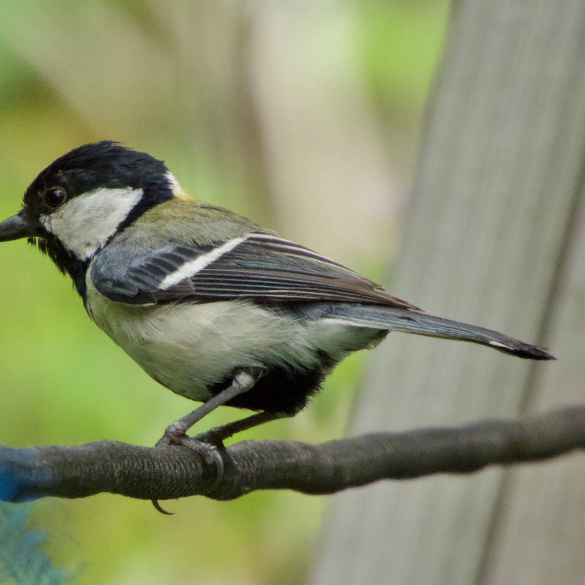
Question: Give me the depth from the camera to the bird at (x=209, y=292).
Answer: The bird at (x=209, y=292) has a depth from the camera of 24.8 centimeters.

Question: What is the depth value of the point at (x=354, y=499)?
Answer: Looking through the camera, the point at (x=354, y=499) is about 27.0 centimeters away.

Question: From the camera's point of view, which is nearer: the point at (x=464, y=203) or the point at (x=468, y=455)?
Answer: In this photo, of the point at (x=464, y=203) and the point at (x=468, y=455), the one closer to the camera is the point at (x=468, y=455).

